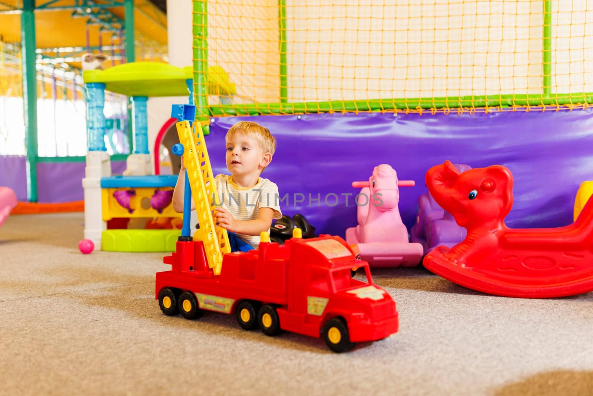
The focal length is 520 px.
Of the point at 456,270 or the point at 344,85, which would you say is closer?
the point at 456,270

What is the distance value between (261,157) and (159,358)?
0.79 m

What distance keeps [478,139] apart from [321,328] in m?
1.72

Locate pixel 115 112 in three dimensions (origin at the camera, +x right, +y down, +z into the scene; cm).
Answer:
(-267, -126, 772)

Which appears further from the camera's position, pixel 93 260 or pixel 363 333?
pixel 93 260

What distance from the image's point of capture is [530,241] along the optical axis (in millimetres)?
1872

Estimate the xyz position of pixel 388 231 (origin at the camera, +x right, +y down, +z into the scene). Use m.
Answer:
(0.41, 0.15, 2.36)

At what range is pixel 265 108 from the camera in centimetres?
274

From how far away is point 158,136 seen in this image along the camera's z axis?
4.23 metres

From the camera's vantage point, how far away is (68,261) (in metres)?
2.64

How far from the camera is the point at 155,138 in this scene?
15.3ft

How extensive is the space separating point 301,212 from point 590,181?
4.52 feet

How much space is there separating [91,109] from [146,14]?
16.1 feet

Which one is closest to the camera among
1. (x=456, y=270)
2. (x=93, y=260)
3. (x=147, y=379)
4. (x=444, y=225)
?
(x=147, y=379)

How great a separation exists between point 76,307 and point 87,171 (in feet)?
5.36

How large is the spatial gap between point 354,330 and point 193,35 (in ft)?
6.54

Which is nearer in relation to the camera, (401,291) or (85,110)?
(401,291)

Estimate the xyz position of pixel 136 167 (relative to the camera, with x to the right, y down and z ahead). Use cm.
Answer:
(-111, -21, 361)

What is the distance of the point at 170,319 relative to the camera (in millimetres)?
1536

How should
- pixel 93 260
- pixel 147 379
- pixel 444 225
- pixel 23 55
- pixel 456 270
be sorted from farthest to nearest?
pixel 23 55, pixel 93 260, pixel 444 225, pixel 456 270, pixel 147 379

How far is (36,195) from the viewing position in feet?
22.3

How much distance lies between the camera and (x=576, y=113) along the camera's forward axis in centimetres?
256

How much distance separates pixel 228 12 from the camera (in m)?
3.57
